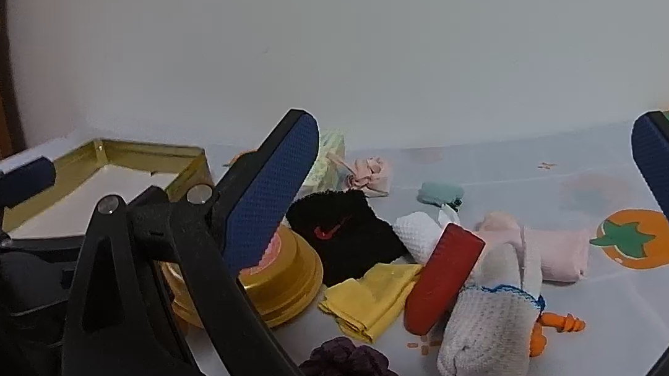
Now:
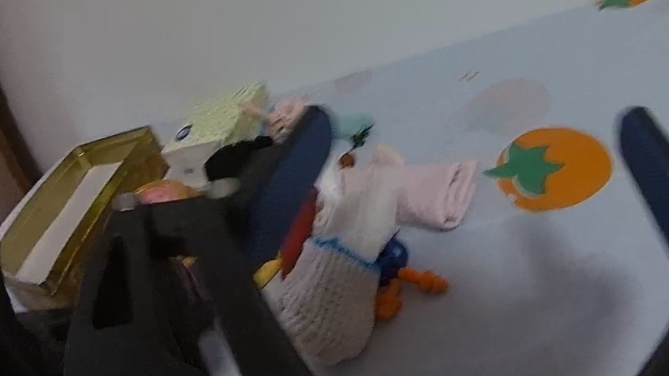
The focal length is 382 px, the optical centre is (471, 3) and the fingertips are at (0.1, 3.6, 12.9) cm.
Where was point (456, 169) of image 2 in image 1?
[578, 233]
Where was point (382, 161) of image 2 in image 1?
[496, 225]
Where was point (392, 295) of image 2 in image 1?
[538, 334]
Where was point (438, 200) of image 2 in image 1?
[574, 258]
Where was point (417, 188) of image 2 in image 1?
[552, 249]
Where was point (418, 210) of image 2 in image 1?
[552, 266]
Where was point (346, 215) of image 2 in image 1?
[499, 268]
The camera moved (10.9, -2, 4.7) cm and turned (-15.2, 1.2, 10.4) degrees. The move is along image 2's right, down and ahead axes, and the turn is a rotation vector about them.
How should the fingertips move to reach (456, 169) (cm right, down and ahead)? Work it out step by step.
Same point in image 1: (578, 233)
Lens distortion: too large to triangulate
Depth ≈ 23.0 cm
Right of the camera ≈ -1.0 cm
Down from the camera ≈ 10.8 cm
From the fingertips = (right, down, depth) - fingertips = (-1.0, 10.8, 23.0) - (0.1, 3.6, 12.9) = (-1.1, 7.2, 10.1) cm
Is that point where the fingertips would close? no
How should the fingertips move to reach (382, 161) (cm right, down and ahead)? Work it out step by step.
Same point in image 1: (496, 225)
Lens distortion: too large to triangulate
Depth ≈ 26.4 cm
Right of the camera ≈ -6.6 cm
Down from the camera ≈ 11.9 cm
From the fingertips = (right, down, depth) - fingertips = (-6.6, 11.9, 26.4) - (0.1, 3.6, 12.9) = (-6.7, 8.3, 13.5) cm
Is that point where the fingertips would close? no
